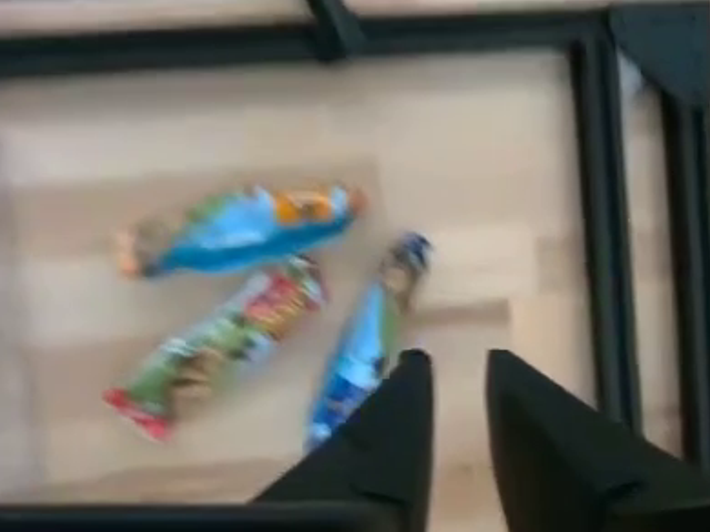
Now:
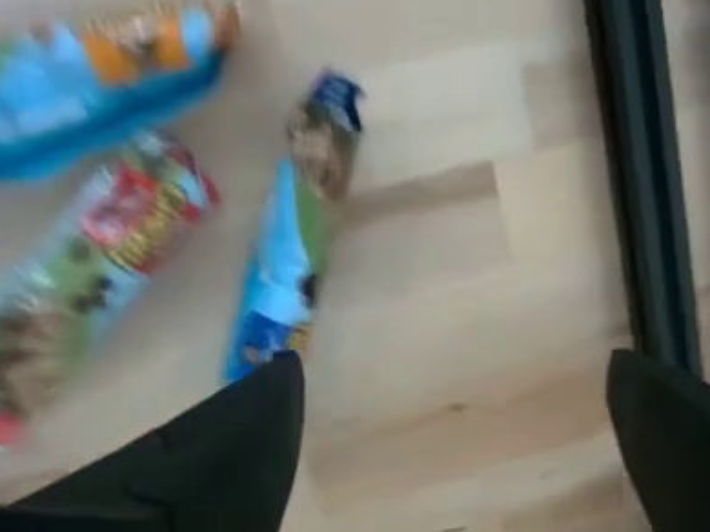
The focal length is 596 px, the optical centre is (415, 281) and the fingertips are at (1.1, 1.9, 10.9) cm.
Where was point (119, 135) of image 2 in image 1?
[277, 254]
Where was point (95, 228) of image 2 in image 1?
[252, 308]
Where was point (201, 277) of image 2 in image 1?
[306, 350]
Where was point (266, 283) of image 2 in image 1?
[350, 358]
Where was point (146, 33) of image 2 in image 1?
[311, 199]
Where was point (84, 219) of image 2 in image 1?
[246, 302]
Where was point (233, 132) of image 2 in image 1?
[345, 260]
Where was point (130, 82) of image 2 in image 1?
[293, 225]
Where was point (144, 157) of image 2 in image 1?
[291, 268]
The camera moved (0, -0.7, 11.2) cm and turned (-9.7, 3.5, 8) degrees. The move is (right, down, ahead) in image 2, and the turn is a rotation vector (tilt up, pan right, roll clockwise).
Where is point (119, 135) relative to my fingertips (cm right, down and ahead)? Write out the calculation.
Match in image 1: (277, 254)
Lens distortion: small
With the camera's turn undone = (277, 254) rotated by (9.7, -3.5, -8) degrees = (225, 173)
Disparity in x = 225 - 119 = 106 px
Pixels from centre = 225 - 415 = -190 px
Depth = (focal length * move right - pixels from centre * move ahead) / disparity = (596 * 0 - (-190) * 11.2) / 106 = (0 - (-2128)) / 106 = 2128 / 106 = 20.1 cm
Right of the camera = (x - centre x) * depth / focal length = (119 - 415) * 20.1 / 596 = -10.0 cm
Down from the camera = (y - centre y) * depth / focal length = (135 - 281) * 20.1 / 596 = -4.9 cm
Offset = (right, down, depth) - fingertips = (-10.0, -4.9, 20.1) - (1.1, 1.9, 10.9) = (-11.1, -6.8, 9.2) cm
If I closed now, would that point be between the fingertips? no
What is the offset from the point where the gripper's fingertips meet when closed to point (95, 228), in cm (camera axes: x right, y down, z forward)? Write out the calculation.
Match in image 1: (252, 308)
Lens distortion: small
With the camera's turn undone = (252, 308) rotated by (9.7, -3.5, -8) degrees = (210, 232)
Disparity in x = 210 - 95 = 115 px
Pixels from centre = 210 - 415 = -205 px
Depth = (focal length * move right - pixels from centre * move ahead) / disparity = (596 * 0 - (-205) * 11.2) / 115 = (0 - (-2296)) / 115 = 2296 / 115 = 20.0 cm
Right of the camera = (x - centre x) * depth / focal length = (95 - 415) * 20.0 / 596 = -10.7 cm
Down from the camera = (y - centre y) * depth / focal length = (228 - 281) * 20.0 / 596 = -1.8 cm
Offset = (right, down, depth) - fingertips = (-10.7, -1.8, 20.0) - (1.1, 1.9, 10.9) = (-11.8, -3.7, 9.1) cm
If I closed now, would that point be between the fingertips? no
